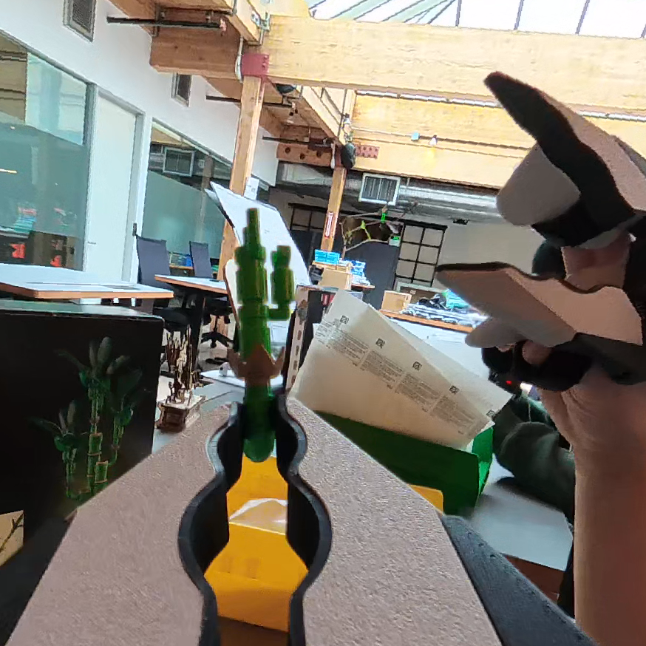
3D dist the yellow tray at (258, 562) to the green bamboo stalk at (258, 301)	40.4 centimetres
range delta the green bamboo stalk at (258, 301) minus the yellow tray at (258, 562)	-33.8 centimetres
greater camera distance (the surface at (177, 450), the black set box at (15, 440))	the black set box at (15, 440)
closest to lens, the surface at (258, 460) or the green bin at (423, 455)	the surface at (258, 460)
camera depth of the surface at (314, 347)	85.9 centimetres
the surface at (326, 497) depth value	9.6 centimetres
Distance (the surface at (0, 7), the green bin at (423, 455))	576.6 centimetres
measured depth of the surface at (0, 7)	520.3 centimetres
